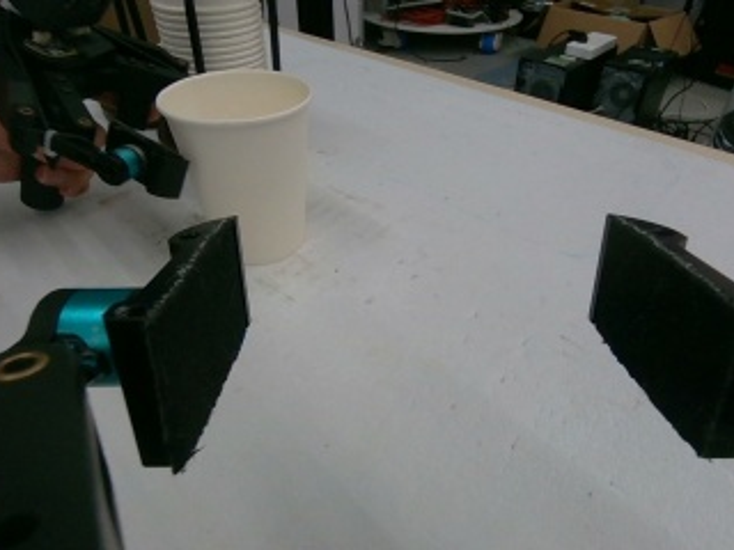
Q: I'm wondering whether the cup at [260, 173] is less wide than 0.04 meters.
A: no
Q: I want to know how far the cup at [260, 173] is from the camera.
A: 0.247 meters
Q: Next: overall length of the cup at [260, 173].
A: 0.105 meters
